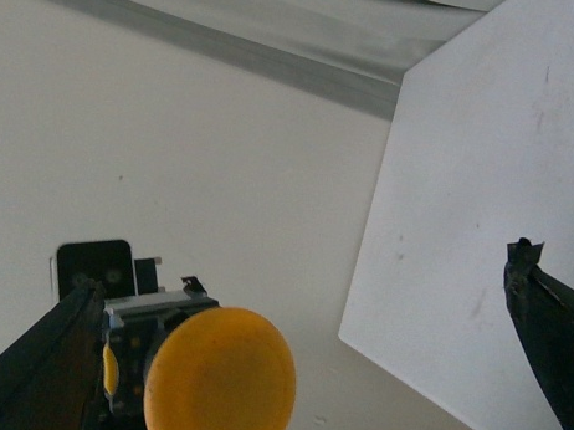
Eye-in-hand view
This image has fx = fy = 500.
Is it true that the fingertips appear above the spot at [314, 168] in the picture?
No.
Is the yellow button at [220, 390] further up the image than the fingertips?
No.
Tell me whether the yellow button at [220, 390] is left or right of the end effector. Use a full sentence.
The side of the gripper that the yellow button at [220, 390] is on is the left.
